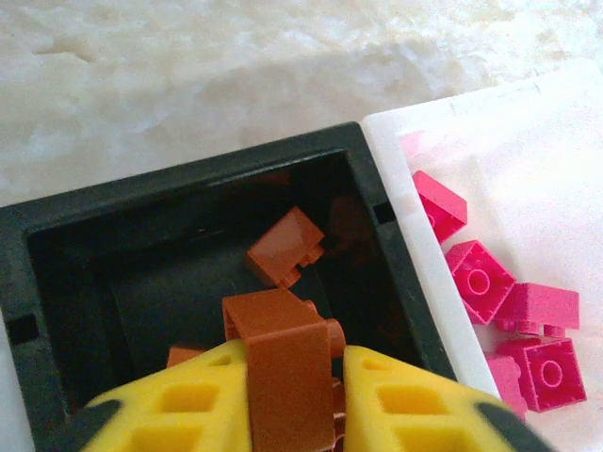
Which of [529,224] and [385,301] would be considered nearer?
[385,301]

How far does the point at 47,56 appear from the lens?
19.1 cm

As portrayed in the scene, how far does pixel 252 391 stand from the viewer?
80 millimetres

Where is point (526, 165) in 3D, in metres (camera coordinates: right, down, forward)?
(0.125, -0.035, 0.199)

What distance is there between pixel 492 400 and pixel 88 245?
0.129 meters

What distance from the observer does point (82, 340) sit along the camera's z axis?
0.119m

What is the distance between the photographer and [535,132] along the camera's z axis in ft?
0.602

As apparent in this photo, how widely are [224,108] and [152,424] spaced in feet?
0.586

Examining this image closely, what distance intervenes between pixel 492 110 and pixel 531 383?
0.135 m

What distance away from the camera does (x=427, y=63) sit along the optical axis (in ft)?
0.795

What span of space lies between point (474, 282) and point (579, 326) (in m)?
0.064

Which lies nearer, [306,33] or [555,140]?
[555,140]

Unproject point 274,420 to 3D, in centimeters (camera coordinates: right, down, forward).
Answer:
(-0.5, 4.3, 8.2)

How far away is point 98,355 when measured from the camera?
0.423 feet

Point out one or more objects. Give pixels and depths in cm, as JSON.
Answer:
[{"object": "black bin", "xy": [188, 179], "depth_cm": 11.6}]

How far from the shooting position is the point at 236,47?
21.6 cm

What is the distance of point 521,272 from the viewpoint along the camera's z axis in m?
0.221

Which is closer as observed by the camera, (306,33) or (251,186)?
(251,186)
